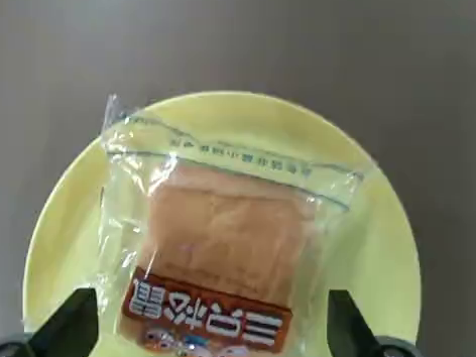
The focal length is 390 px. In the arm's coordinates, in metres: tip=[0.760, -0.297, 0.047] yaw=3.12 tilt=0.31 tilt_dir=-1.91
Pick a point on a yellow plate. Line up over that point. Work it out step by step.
Yellow plate: pixel (375, 223)
Where the gripper would land: (215, 294)
Offset right in the picture ~ 0.082 m
Offset up in the picture ~ 0.029 m
Picture right, in the arm's axes = (cos(yaw), sin(yaw)) = (cos(3.12), sin(3.12)) = (-1.000, 0.022)
Picture up, in the arm's axes = (-sin(yaw), cos(yaw)) = (-0.022, -1.000)
Move = offset right * picture right + offset up * picture up = 0.082 * (-1.000, 0.022) + 0.029 * (-0.022, -1.000) = (-0.083, -0.027) m
New position = tip + move = (0.760, -0.297) + (-0.083, -0.027) = (0.677, -0.324) m
Length of the move = sqrt((-0.083)**2 + (-0.027)**2) = 0.087 m
Already lined up (within 0.02 m)? 0.087 >= 0.02, so no
